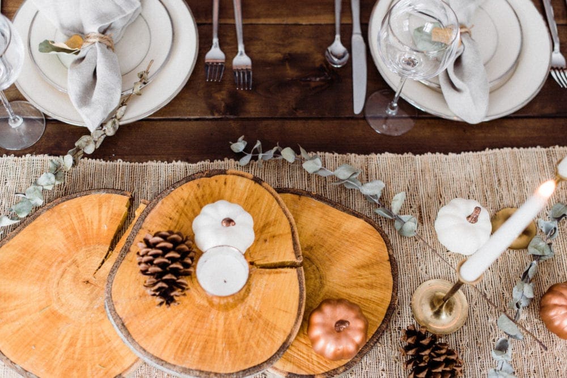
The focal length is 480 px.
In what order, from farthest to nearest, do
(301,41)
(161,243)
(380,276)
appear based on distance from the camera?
(301,41) > (380,276) > (161,243)

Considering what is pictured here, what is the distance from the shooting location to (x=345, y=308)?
75cm

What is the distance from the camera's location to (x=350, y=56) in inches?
39.1

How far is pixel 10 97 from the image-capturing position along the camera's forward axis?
3.08 ft

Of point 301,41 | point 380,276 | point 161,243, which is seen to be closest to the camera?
point 161,243

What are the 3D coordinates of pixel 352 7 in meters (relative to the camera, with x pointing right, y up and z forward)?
(0.15, 0.38, 1.00)

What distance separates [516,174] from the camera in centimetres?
96

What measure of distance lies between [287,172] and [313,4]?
38cm

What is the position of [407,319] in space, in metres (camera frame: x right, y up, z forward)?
(0.23, -0.24, 0.87)

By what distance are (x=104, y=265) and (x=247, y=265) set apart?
0.26 m

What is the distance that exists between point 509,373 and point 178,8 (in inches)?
35.3

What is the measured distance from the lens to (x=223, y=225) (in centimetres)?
71

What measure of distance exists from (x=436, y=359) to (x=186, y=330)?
410 millimetres

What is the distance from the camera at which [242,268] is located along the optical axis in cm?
70

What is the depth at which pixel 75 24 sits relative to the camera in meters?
0.84

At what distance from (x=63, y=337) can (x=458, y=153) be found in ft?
2.61

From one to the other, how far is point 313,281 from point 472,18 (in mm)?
601

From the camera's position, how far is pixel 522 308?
0.89m

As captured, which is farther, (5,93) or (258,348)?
(5,93)

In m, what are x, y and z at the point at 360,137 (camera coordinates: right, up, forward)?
(0.16, 0.10, 0.97)

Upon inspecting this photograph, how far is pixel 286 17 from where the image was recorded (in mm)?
1021

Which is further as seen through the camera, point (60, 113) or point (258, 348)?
point (60, 113)

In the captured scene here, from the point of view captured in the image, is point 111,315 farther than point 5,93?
No
